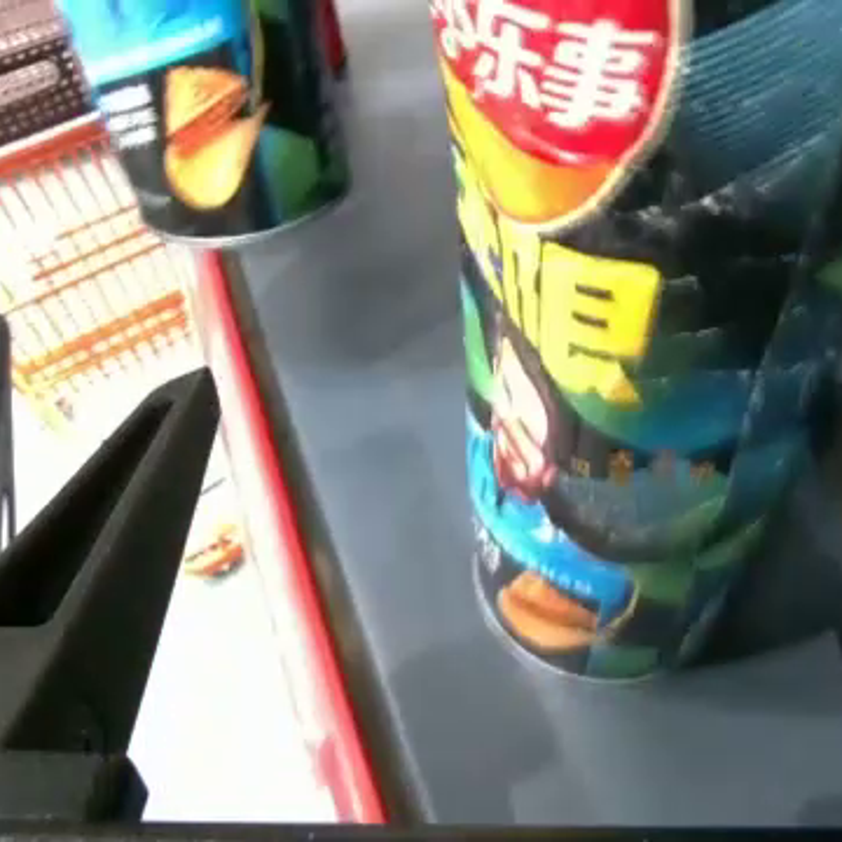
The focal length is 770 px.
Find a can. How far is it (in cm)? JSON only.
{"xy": [209, 68], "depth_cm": 19.1}
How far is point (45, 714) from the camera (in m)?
0.071
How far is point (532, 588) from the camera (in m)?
0.171
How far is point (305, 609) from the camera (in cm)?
21.8
